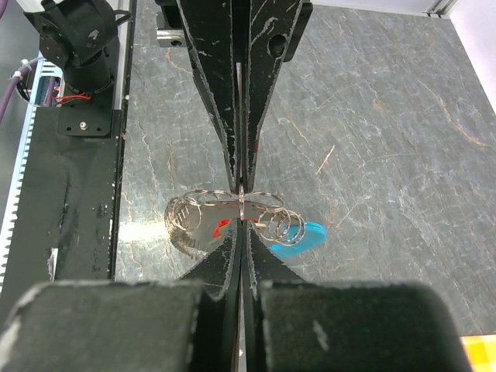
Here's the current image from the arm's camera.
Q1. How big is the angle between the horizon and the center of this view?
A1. 65 deg.

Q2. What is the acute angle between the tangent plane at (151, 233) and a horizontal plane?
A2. 0 deg.

